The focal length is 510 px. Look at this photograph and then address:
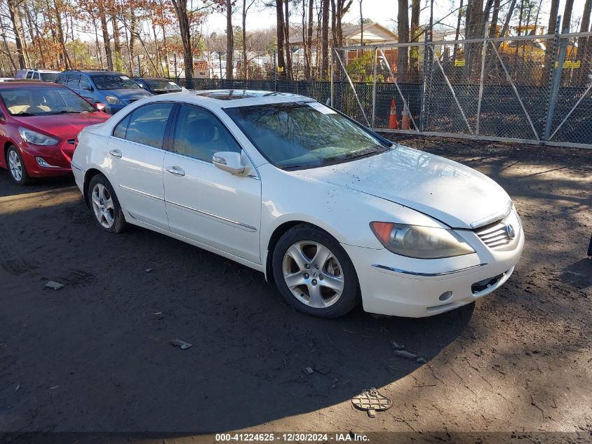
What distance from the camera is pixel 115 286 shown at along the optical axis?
177 inches

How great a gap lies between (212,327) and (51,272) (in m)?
2.03

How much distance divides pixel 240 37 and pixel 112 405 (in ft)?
154

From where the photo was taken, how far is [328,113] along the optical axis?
17.1 ft

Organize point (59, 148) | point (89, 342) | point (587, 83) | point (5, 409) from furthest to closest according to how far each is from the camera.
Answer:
point (587, 83) > point (59, 148) > point (89, 342) > point (5, 409)

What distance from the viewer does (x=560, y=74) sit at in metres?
10.5

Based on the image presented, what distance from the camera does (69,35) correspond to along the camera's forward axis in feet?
120

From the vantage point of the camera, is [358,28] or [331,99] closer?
[331,99]

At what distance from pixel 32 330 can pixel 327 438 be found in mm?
2422

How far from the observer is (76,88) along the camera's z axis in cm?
1662

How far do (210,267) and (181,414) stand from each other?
2127 millimetres

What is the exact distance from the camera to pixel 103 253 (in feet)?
17.3

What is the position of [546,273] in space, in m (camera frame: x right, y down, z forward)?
(2.29, 0.47, 4.63)

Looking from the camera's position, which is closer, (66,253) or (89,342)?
(89,342)

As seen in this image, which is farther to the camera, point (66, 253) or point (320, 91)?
point (320, 91)

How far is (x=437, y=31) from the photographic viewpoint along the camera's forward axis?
29115 mm

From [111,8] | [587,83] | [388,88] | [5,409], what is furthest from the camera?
[111,8]

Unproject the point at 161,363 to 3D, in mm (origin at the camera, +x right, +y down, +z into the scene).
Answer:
(-885, 934, 3331)

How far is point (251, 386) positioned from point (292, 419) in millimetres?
382

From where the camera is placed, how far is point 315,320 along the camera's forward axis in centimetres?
383

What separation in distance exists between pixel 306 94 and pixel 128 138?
10780mm

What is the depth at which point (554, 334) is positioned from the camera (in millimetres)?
3607

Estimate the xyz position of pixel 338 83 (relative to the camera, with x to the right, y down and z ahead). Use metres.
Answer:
(1.23, -4.03, 14.67)
